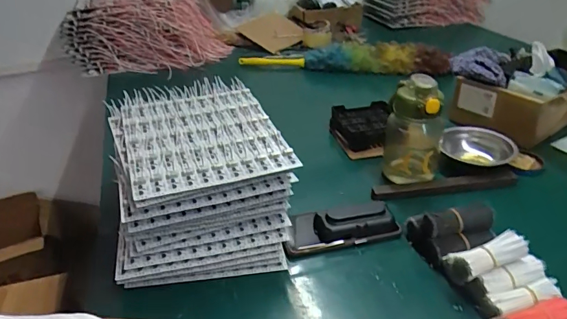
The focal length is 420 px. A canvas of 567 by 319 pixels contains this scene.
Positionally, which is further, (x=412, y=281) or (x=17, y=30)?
(x=17, y=30)

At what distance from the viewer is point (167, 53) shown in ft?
3.884

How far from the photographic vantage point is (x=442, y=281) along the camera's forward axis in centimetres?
51.9

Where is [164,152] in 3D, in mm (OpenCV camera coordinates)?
(-150, -9, 531)

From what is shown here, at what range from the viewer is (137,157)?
527 millimetres

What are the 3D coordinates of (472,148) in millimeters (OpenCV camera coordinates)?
(336, -20, 751)

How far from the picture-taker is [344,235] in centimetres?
56.7

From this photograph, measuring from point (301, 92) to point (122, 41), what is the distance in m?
0.504

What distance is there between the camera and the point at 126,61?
3.805ft

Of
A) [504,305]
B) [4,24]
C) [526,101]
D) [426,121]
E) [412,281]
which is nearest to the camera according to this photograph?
[504,305]

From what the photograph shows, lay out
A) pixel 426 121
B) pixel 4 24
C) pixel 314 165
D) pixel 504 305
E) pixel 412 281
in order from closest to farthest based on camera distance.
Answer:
pixel 504 305 → pixel 412 281 → pixel 426 121 → pixel 4 24 → pixel 314 165

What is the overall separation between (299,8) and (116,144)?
2.907 feet

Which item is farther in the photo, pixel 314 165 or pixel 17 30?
pixel 314 165

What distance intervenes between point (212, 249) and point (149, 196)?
0.104 meters

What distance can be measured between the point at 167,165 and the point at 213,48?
0.880m

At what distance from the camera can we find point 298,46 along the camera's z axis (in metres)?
1.309

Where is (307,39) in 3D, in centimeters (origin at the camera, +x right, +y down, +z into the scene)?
(7.2, -36.5, 128.3)

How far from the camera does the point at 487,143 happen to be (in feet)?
2.429

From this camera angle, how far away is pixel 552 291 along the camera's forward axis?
47.0 centimetres

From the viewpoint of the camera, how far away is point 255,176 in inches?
20.11

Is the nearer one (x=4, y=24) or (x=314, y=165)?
(x=4, y=24)

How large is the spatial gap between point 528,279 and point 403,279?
0.138m

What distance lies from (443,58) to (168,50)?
0.732 m
